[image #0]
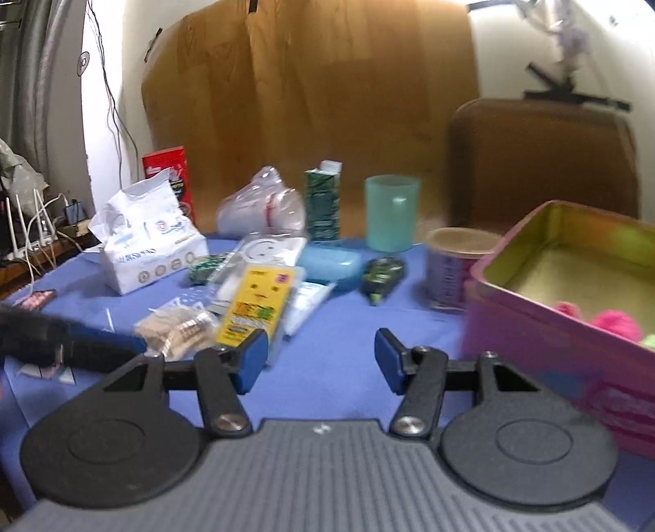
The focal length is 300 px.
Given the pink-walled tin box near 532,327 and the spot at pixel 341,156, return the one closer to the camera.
The pink-walled tin box near 532,327.
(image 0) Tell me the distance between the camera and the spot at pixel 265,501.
0.035 m.
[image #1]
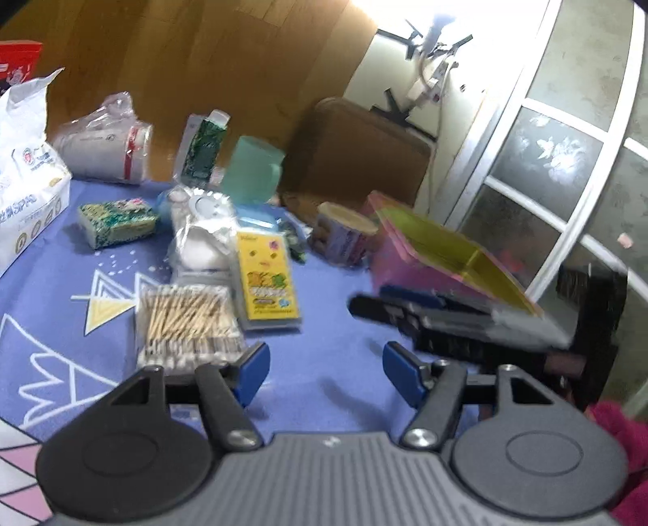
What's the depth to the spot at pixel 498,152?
0.686 m.
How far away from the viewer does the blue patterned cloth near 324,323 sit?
0.264 m.
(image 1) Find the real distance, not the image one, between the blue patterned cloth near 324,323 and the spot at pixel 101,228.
0.212 m.
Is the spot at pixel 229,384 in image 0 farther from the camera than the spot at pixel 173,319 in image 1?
No.
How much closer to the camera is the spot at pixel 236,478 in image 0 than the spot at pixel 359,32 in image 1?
0.386 m.
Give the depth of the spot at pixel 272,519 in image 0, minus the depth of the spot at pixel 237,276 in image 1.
-0.190 m.
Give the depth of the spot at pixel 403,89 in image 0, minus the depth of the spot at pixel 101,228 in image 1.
0.230 m.
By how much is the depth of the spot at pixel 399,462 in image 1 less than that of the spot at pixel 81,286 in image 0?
0.323 m.
